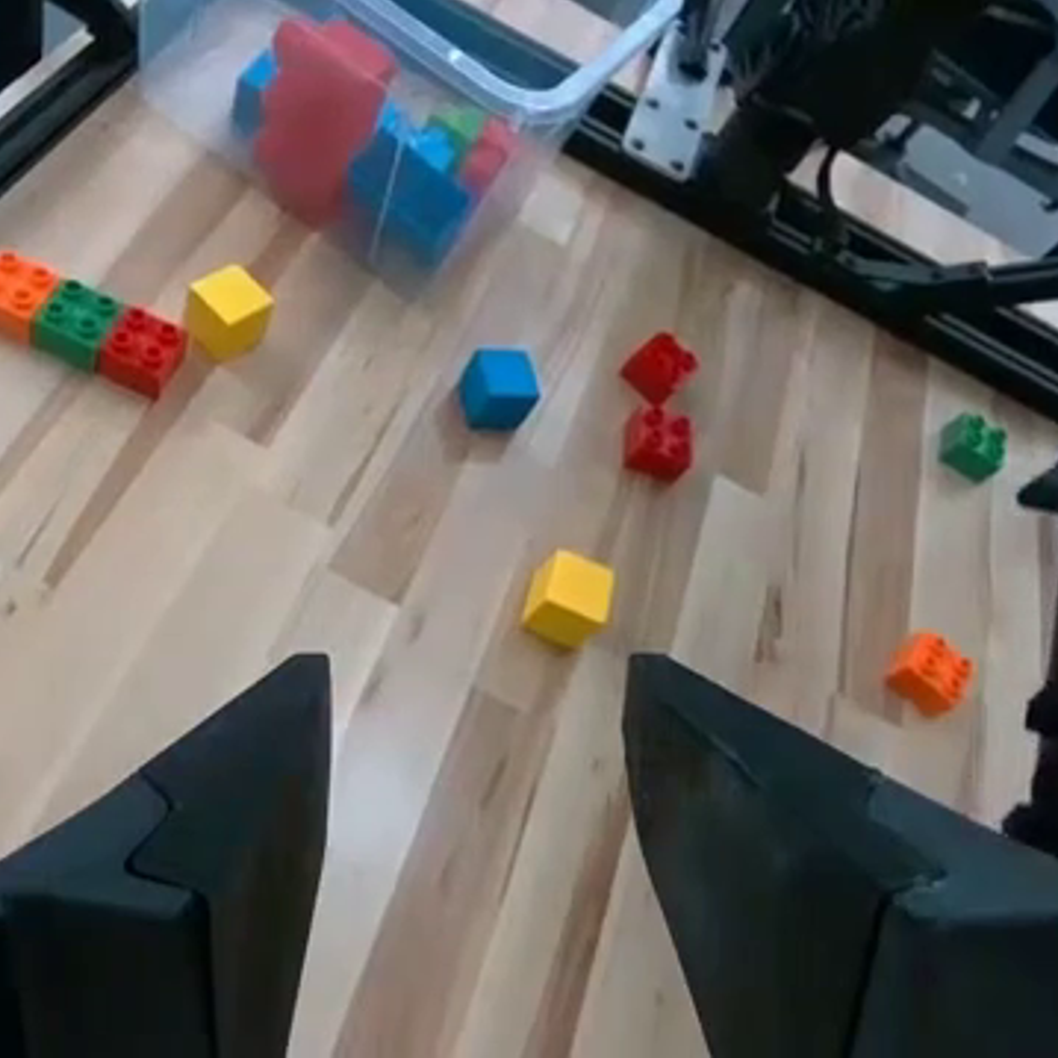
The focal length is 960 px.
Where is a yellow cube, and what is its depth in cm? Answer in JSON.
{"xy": [567, 596], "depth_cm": 43.9}
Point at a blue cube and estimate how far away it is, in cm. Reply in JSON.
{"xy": [496, 381], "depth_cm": 48.9}
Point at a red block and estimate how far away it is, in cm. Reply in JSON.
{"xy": [661, 366], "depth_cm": 54.9}
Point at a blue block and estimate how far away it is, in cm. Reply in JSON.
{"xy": [249, 104], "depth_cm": 50.8}
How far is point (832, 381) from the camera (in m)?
0.620
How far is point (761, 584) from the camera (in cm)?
51.7
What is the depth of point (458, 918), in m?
0.384
